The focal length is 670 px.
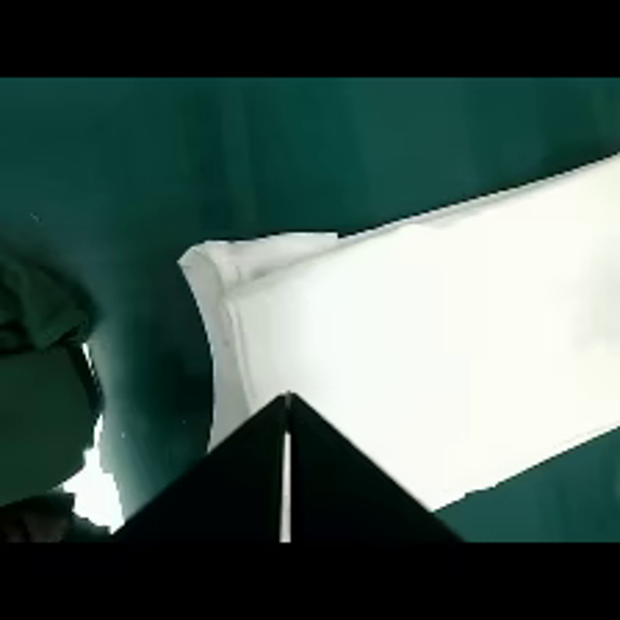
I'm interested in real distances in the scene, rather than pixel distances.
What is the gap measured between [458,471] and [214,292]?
0.203 meters

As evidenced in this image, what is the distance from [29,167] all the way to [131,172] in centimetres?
6.3

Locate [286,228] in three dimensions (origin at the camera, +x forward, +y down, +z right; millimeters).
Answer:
(446, -62, -2)

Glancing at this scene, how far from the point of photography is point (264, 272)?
43.2 cm

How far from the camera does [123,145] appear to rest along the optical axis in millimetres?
431

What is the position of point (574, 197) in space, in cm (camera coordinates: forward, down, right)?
(47.9, -8.9, 20.6)

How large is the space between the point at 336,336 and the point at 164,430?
12.4cm

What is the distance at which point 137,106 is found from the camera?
434 mm

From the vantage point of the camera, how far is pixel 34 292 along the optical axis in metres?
0.343

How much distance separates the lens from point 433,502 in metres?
0.444

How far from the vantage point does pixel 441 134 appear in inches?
18.62

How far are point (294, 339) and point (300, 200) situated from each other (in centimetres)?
9.7

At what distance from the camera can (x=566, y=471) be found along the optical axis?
1.535 ft

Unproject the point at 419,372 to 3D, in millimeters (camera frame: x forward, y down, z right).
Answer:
(445, 35, 87)

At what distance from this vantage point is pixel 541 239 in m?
0.472

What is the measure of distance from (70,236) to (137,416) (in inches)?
4.77

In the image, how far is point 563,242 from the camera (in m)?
0.476

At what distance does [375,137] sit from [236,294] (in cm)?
15.3
